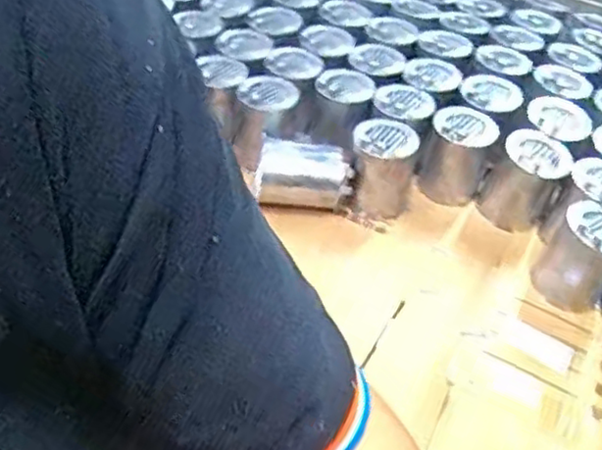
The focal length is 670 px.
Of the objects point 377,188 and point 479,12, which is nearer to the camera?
point 377,188

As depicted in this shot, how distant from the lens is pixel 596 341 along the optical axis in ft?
2.71

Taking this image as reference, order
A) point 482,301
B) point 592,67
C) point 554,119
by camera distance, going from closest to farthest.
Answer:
point 482,301
point 554,119
point 592,67

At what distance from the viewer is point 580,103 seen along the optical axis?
3.231 ft

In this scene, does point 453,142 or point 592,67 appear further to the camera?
point 592,67

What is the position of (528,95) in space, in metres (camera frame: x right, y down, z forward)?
(0.334, -0.189, 0.982)

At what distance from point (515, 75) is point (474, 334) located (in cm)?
42.5

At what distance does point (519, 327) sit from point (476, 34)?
51.7cm

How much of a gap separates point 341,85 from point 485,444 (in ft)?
1.75

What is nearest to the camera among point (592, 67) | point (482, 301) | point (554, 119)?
point (482, 301)

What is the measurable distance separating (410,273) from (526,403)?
0.21 metres

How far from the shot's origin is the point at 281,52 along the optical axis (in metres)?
1.05

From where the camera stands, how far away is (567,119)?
37.55 inches

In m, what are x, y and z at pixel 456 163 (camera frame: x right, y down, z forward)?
(0.219, -0.087, 0.944)

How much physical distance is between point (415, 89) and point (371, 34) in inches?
6.24

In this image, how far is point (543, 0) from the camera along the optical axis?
126.6cm

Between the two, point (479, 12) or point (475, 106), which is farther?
point (479, 12)

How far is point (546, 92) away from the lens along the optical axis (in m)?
0.99

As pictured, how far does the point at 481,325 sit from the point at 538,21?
624mm

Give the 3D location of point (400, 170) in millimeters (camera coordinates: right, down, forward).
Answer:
(132, -73, 889)

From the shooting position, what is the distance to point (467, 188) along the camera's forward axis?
3.184ft

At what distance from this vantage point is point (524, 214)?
938mm

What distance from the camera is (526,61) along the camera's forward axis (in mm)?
1040
